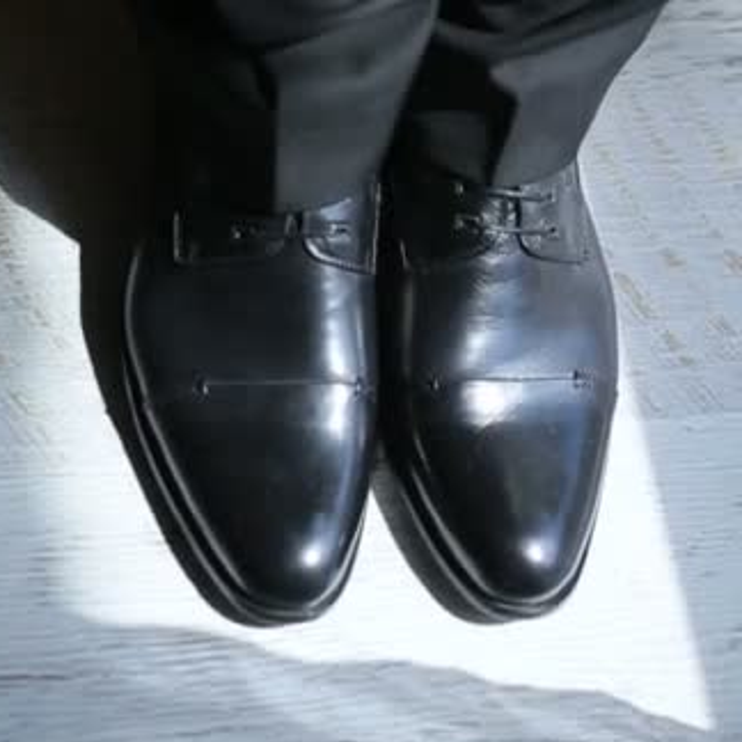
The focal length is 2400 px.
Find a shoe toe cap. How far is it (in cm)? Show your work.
Position in the image: (514, 484)
Edge pixels: (514, 614), (516, 383)
Span in pixels = √((516 - 514)² + (614 - 383)²) = 231 px
Actual span ≈ 9.9 cm
Distance = focal length · actual span / span in pixels = 2400 · 9.9 / 231 = 102.9 cm
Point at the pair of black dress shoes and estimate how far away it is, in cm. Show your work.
Position in the image: (367, 367)
Edge pixels: (133, 404), (614, 372)
Span in pixels = √((614 - 133)² + (404 - 372)²) = 482 px
Actual span ≈ 21.0 cm
Distance = focal length · actual span / span in pixels = 2400 · 21.0 / 482 = 104.6 cm
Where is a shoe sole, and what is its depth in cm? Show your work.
Position in the image: (195, 532)
Edge pixels: (127, 285), (282, 624)
Span in pixels = √((282 - 127)² + (624 - 285)²) = 373 px
Actual span ≈ 16.2 cm
Distance = focal length · actual span / span in pixels = 2400 · 16.2 / 373 = 104.2 cm
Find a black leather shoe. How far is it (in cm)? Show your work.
Position in the image: (500, 381)
Edge pixels: (482, 188), (518, 614)
Span in pixels = √((518 - 482)² + (614 - 188)²) = 428 px
Actual span ≈ 18.6 cm
Distance = focal length · actual span / span in pixels = 2400 · 18.6 / 428 = 104.3 cm
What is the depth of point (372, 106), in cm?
97.7
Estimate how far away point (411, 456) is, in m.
1.047
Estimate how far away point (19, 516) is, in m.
1.068
